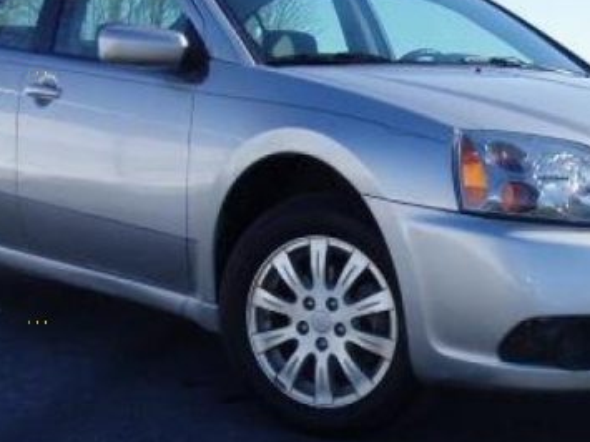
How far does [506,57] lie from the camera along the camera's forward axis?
484cm

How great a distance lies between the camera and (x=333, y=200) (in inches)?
149

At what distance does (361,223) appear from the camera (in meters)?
3.65

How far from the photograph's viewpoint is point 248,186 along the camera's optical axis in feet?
13.2

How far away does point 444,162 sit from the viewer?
342 cm

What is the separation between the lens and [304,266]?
3815 millimetres

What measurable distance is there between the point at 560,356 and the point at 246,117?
50.6 inches

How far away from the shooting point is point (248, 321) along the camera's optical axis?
390 centimetres

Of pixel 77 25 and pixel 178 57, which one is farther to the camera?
pixel 77 25

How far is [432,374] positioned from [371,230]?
0.46 metres

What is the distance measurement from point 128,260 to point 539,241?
1.72m

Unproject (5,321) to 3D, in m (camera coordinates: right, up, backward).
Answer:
(-1.23, -0.43, -5.46)

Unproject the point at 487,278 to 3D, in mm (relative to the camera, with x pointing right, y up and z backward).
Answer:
(508, -151, -3301)

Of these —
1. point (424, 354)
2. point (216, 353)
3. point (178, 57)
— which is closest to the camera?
point (424, 354)

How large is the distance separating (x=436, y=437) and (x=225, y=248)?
926 millimetres

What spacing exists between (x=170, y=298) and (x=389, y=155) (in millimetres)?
1125

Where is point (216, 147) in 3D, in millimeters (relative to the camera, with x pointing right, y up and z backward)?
(-249, 236, -4057)

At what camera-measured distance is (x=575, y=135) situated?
345 centimetres

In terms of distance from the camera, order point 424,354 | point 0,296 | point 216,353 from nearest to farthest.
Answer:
point 424,354, point 216,353, point 0,296

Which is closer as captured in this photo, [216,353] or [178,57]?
[178,57]

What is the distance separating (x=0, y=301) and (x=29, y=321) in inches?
19.6

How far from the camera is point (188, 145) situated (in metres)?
4.16

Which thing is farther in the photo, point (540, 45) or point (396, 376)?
point (540, 45)
